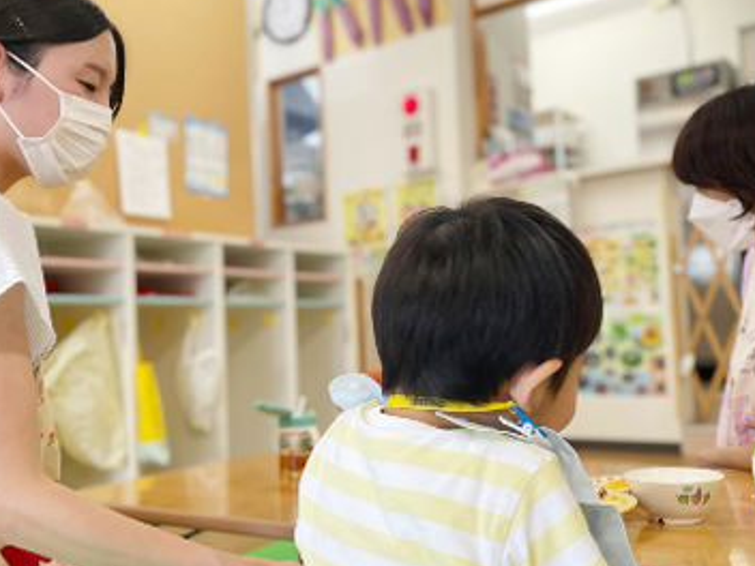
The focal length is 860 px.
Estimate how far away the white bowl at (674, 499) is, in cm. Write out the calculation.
Endpoints: (622, 476), (724, 476)
Actual span: about 11.4 cm
Apparent span = 724 - 622 = 102 px
Depth = focal length * actual span / apparent span = 860 * 11.4 / 102 = 96.1 cm
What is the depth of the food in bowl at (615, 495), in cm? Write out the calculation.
Endpoints: (603, 476), (627, 514)
Actual span: about 5.6 cm
Apparent span = sqrt((627 - 603)^2 + (514 - 476)^2) = 45 px
Depth = focal length * actual span / apparent span = 860 * 5.6 / 45 = 107.0 cm
